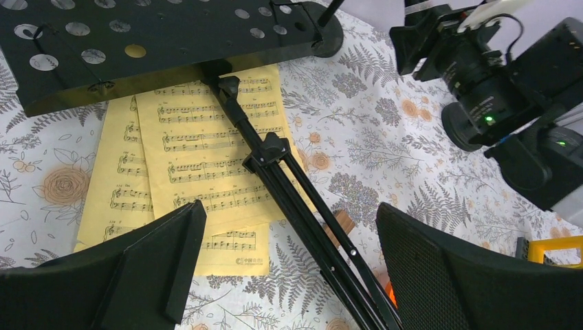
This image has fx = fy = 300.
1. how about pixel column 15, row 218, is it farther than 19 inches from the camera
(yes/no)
no
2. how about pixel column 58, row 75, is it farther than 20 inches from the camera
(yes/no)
no
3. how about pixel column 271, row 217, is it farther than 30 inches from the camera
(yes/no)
no
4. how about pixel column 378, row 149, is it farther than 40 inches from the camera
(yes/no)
no
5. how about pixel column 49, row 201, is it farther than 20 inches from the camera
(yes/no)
no
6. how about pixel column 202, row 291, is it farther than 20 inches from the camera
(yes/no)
no
